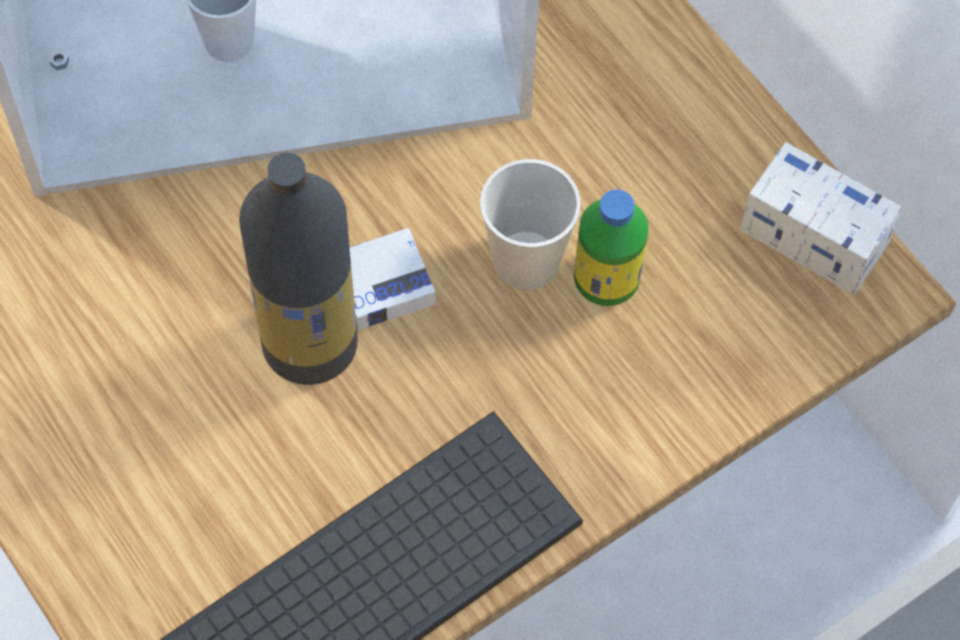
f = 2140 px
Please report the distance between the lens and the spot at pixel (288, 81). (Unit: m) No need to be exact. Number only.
2.1
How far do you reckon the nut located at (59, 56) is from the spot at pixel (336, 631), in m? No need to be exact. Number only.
0.6
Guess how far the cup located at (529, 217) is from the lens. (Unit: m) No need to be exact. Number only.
2.0
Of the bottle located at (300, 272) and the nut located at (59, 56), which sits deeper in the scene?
nut
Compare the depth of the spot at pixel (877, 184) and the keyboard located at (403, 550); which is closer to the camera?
keyboard located at (403, 550)
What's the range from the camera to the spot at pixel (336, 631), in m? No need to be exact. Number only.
1.8
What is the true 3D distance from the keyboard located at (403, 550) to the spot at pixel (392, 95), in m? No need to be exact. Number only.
0.5
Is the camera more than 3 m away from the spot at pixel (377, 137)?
no
